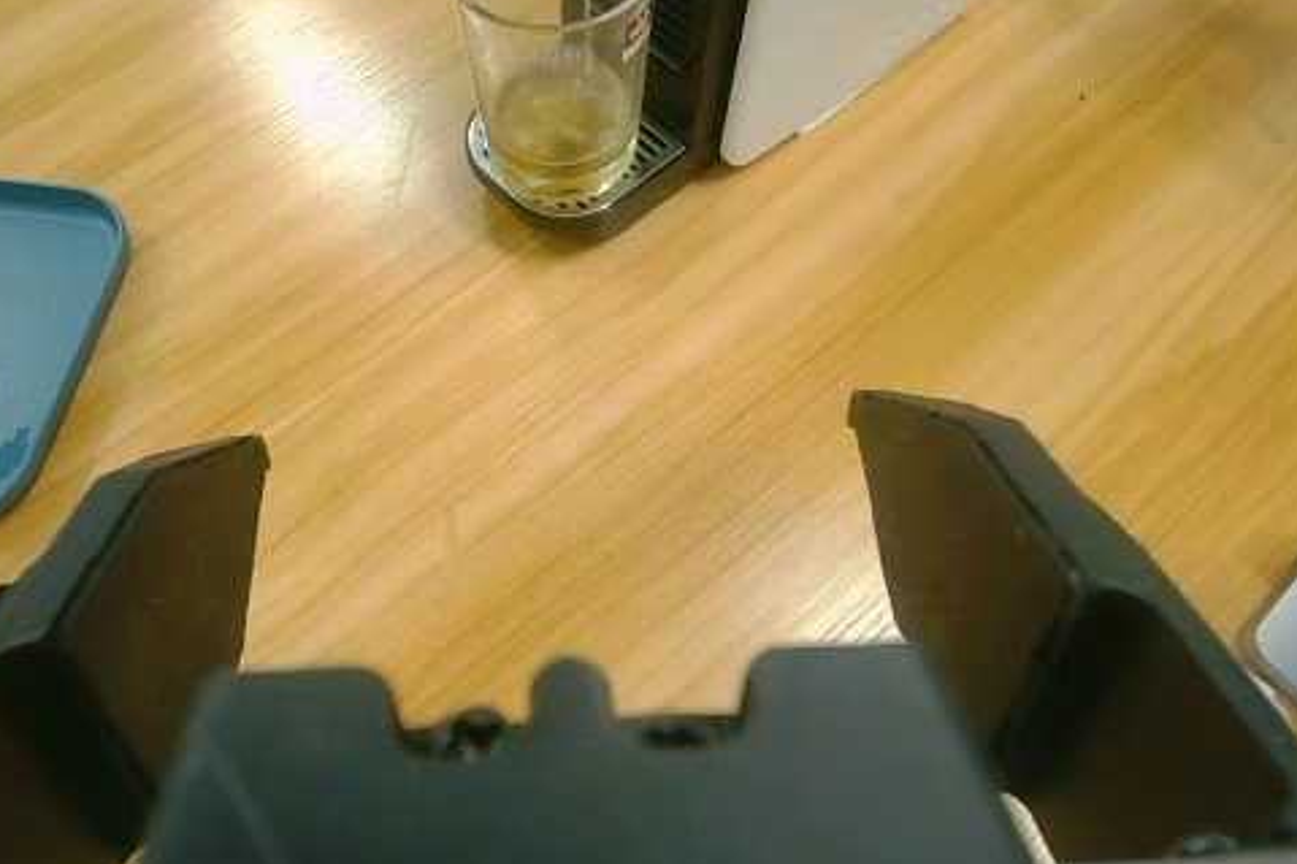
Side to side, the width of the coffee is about 5.7 cm.
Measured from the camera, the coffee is 31.3 cm away.
